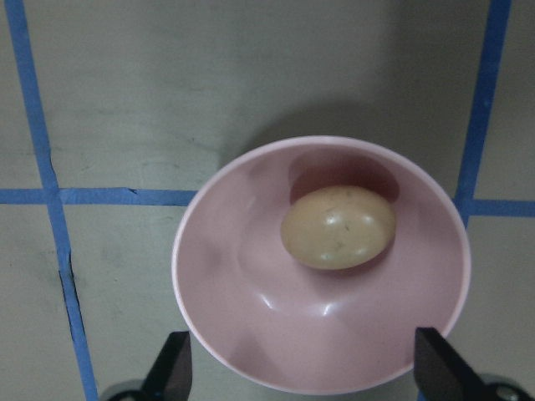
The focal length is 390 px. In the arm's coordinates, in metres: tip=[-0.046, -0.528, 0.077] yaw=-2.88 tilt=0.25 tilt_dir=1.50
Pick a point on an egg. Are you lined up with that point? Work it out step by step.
Egg: at (338, 225)
Spot straight below the gripper: (300, 257)
Gap right in the image ≈ 0.019 m
Gap up in the image ≈ 0.032 m
Image right, in the arm's axes = (cos(yaw), sin(yaw)) = (cos(-2.88), sin(-2.88)) = (-0.966, -0.259)
Image up, in the arm's axes = (-sin(yaw), cos(yaw)) = (0.259, -0.966)
Move = gap right · image right + gap up · image up = 0.019 · (-0.966, -0.259) + 0.032 · (0.259, -0.966) = (-0.010, -0.036) m
Target = tip + move = (-0.046, -0.528) + (-0.010, -0.036) = (-0.056, -0.564) m
Distance to move = √((-0.010)² + (-0.036)²) = 0.037 m
Lined up (within 0.02 m)? 0.037 ≥ 0.02, so no
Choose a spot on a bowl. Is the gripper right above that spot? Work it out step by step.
Bowl: at (299, 329)
Spot straight below the gripper: (300, 257)
Gap right in the image ≈ 0.000 m
Gap up in the image ≈ -0.037 m
Image right, in the arm's axes = (cos(yaw), sin(yaw)) = (cos(-2.88), sin(-2.88)) = (-0.966, -0.259)
Image up, in the arm's axes = (-sin(yaw), cos(yaw)) = (0.259, -0.966)
Move = gap right · image right + gap up · image up = 0.000 · (-0.966, -0.259) + (-0.037) · (0.259, -0.966) = (-0.010, 0.036) m
Target = tip + move = (-0.046, -0.528) + (-0.010, 0.036) = (-0.056, -0.492) m
Distance to move = √((-0.010)² + 0.036²) = 0.037 m
Lined up (within 0.02 m)? 0.037 ≥ 0.02, so no
